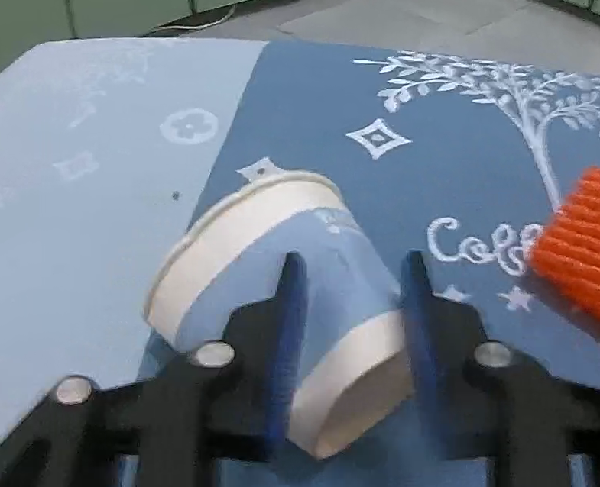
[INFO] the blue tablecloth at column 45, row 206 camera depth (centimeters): 21.5
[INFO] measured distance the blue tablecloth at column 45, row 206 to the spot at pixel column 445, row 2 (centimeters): 193.0
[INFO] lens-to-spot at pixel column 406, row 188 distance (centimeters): 21.6
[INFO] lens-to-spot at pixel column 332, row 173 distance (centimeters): 22.5
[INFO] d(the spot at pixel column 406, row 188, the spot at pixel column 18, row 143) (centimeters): 23.1
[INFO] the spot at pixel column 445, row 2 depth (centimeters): 170.7
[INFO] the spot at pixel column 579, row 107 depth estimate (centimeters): 26.2
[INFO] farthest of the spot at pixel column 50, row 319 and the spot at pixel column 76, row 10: spot at pixel column 76, row 10
